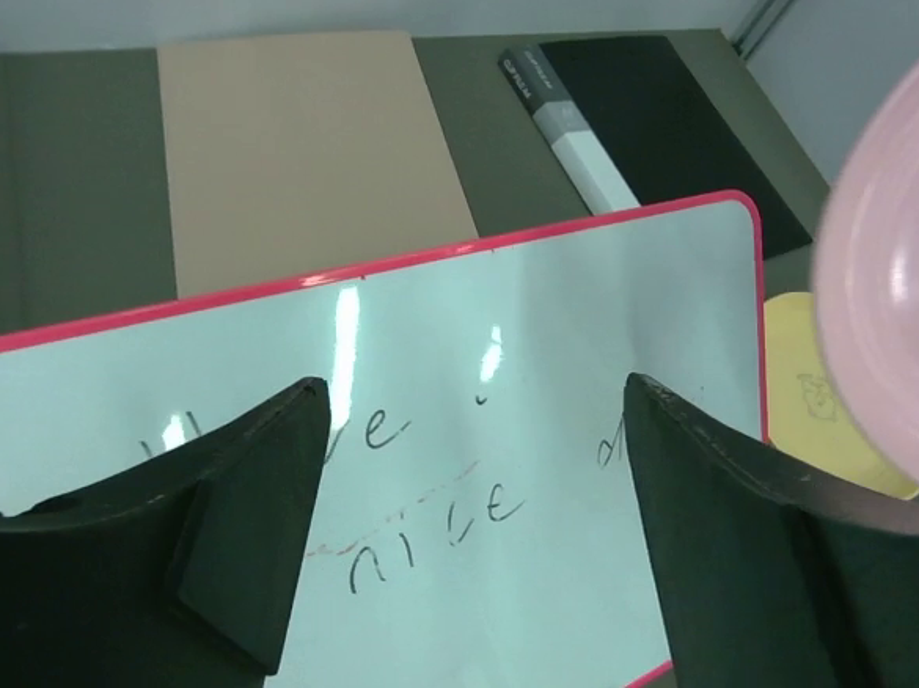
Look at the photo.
(1) How far back from the lens is the pink plate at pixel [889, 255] (meters)? Format: JSON
Solution: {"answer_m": 0.210}
(2) L/R offset to the pink plate from the tips (meters)? Format: JSON Positive means left.
Solution: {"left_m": -0.143}
